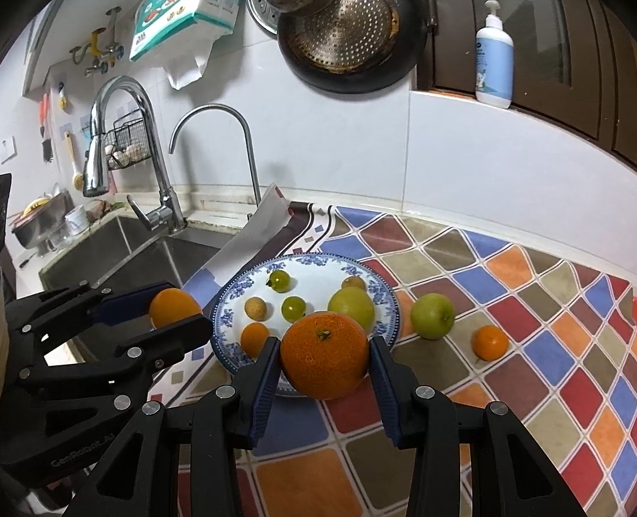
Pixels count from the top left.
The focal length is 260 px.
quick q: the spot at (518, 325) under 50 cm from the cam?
yes
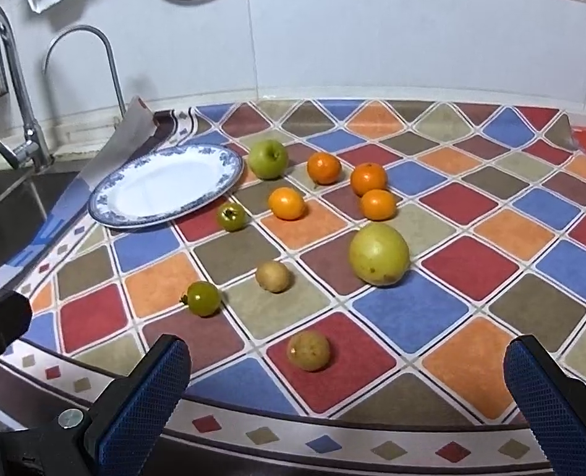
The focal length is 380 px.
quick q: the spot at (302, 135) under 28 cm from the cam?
no
